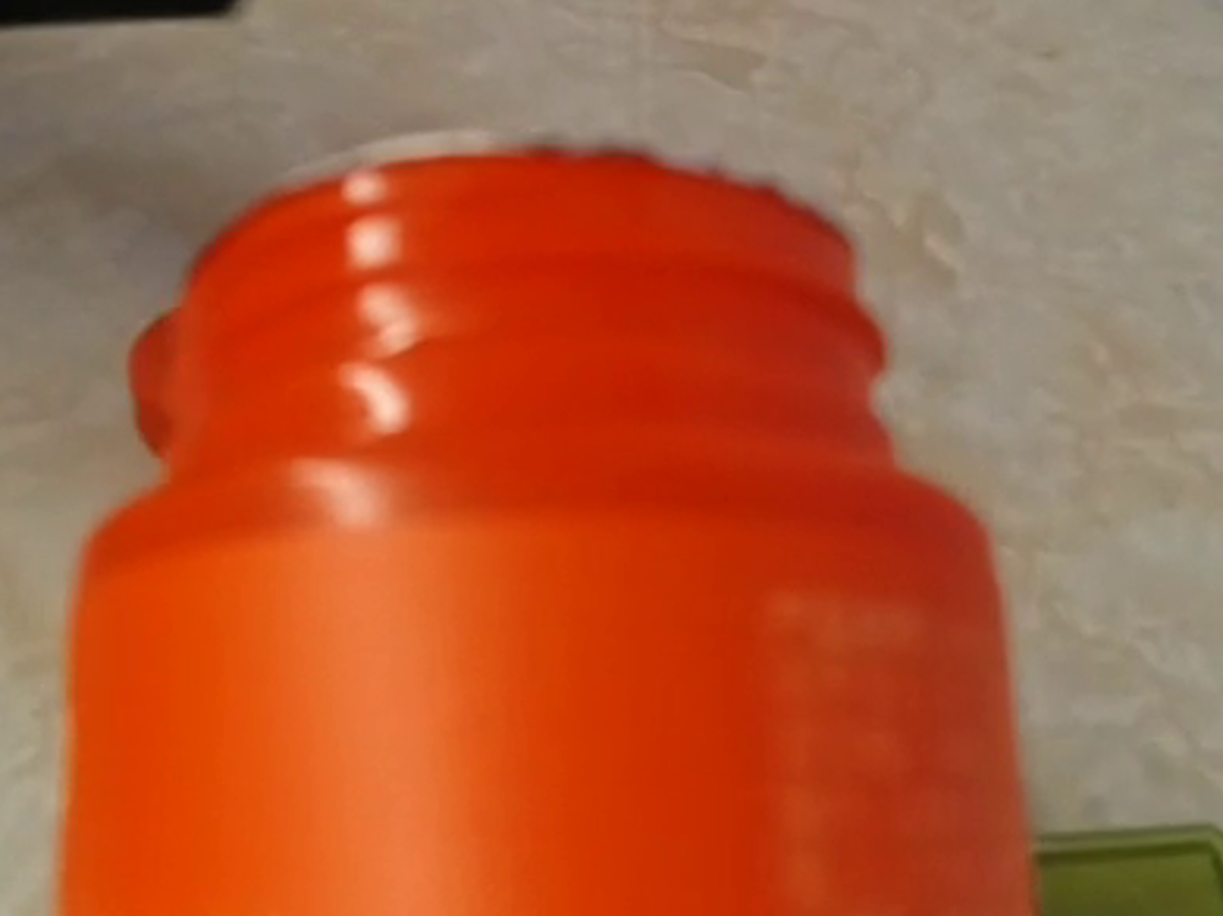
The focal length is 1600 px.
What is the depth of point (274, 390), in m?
0.08
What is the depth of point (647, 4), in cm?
56.3
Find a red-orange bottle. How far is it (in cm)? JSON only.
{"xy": [537, 672], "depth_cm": 6.2}
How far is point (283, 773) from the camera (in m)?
0.06
